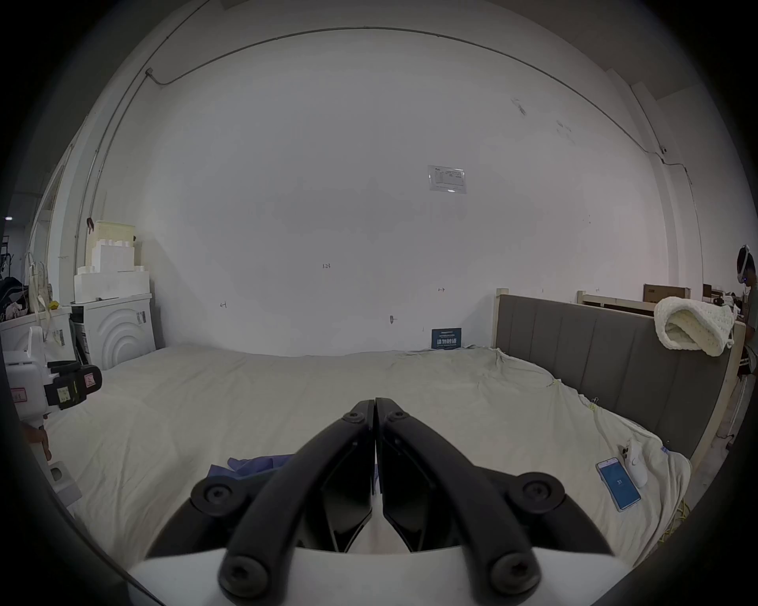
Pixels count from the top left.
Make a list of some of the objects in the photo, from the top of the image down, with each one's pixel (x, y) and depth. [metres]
dark blue sign: [449, 338], 1.219 m
blue cloth: [237, 469], 0.316 m

